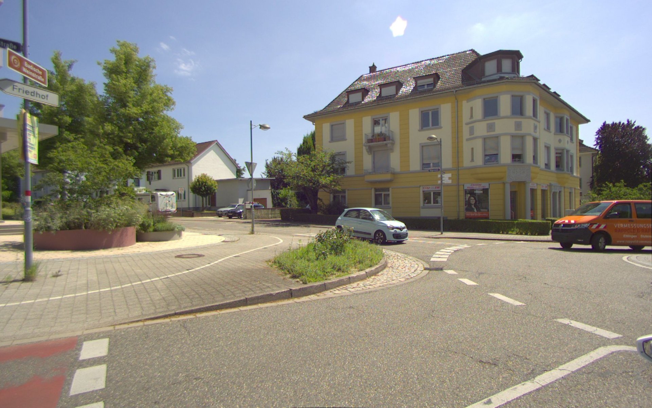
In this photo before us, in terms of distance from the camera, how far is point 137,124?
75.6ft

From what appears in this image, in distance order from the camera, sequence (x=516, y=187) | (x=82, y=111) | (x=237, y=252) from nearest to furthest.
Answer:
(x=237, y=252)
(x=516, y=187)
(x=82, y=111)

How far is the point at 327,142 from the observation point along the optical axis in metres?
34.3

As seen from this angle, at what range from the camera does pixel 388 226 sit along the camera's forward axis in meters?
14.6

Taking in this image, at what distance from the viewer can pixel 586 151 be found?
4718cm

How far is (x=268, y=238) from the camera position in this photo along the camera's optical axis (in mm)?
14179

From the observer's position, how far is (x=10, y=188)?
71.7 meters

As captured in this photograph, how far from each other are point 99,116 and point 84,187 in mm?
15613

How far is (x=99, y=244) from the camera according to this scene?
10325mm

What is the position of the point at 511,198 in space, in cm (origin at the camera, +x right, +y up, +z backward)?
(1474, 65, -2696)

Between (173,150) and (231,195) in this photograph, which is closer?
(173,150)

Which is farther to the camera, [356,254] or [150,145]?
[150,145]

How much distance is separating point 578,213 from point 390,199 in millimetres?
18334

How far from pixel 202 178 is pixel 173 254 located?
31275mm

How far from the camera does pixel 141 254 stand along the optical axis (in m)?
9.00

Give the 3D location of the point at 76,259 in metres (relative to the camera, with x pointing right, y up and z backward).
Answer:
(-6.04, -1.23, -8.01)

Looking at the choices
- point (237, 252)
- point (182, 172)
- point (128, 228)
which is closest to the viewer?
point (237, 252)

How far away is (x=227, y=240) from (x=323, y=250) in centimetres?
517

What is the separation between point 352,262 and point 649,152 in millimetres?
54754

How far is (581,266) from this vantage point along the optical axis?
28.0 feet

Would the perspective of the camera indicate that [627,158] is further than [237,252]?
Yes

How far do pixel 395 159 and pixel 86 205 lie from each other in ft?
80.2

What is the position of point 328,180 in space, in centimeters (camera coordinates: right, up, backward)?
(2, 217, -2877)
